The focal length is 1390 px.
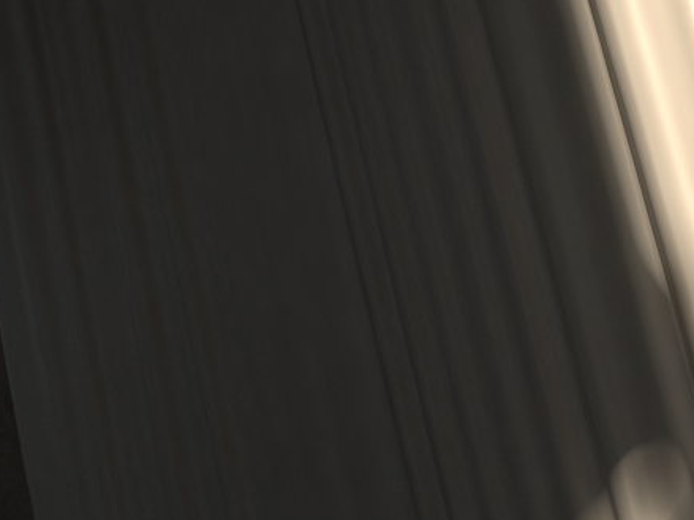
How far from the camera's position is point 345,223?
7596mm

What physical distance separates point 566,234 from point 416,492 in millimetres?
1525

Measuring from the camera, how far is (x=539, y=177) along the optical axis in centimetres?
699

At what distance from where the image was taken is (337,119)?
758 cm

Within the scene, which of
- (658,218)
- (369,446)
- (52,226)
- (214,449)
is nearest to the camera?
(658,218)

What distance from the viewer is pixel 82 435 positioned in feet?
27.4

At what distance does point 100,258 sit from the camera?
8.31m

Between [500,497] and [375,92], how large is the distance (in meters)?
2.26

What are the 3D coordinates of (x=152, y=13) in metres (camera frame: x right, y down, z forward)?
(-1.16, -1.46, 8.31)

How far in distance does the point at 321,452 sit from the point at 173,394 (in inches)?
41.7

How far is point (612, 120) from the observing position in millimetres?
6942

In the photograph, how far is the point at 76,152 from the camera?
27.8ft

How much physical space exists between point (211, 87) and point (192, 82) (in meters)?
0.14

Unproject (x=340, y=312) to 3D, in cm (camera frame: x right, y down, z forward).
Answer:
(-4, 29, 750)

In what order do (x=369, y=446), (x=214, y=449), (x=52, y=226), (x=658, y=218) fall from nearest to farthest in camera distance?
(x=658, y=218)
(x=369, y=446)
(x=214, y=449)
(x=52, y=226)

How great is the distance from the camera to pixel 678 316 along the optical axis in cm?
669

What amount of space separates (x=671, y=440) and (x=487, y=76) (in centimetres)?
209

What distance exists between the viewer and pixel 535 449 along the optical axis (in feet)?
22.8

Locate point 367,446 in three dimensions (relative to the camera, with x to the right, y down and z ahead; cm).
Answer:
(11, 100, 736)

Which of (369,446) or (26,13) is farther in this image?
(26,13)

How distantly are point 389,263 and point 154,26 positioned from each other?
2.14m

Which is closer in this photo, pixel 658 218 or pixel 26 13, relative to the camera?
pixel 658 218

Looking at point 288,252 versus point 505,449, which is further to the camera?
point 288,252
